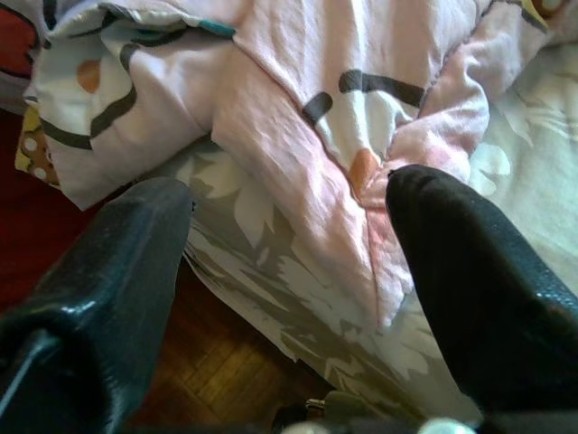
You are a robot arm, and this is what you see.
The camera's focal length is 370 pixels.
The camera is separated from the surface at [69, 28] by 22.3 cm.
The depth of the surface at [475, 206] is 6.9 cm.
The surface at [399, 14] sits 19.2 cm from the camera.
In the depth comparison of the surface at [284, 349] and the surface at [501, 142], the closer one is the surface at [501, 142].
Looking through the camera, the surface at [425, 214] is about 8.2 cm away.
The surface at [174, 202] is at a depth of 8.3 cm.
